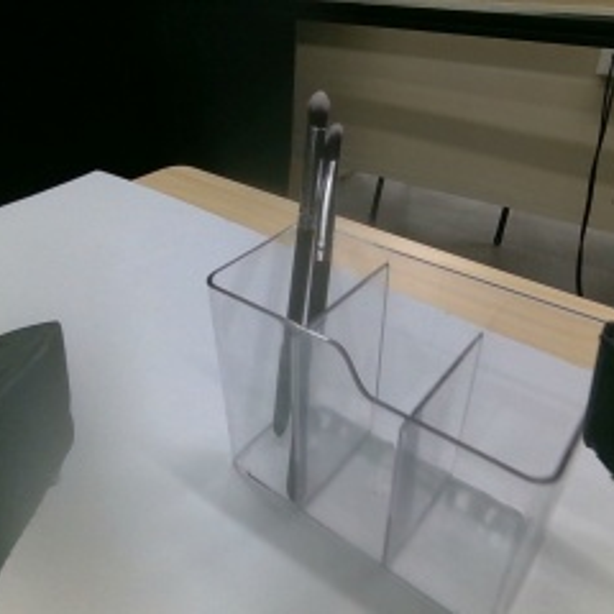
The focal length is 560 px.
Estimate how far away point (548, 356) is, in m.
0.183
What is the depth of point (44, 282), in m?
0.392
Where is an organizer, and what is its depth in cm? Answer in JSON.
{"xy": [415, 443], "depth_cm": 16.6}
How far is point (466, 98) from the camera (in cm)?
133.4
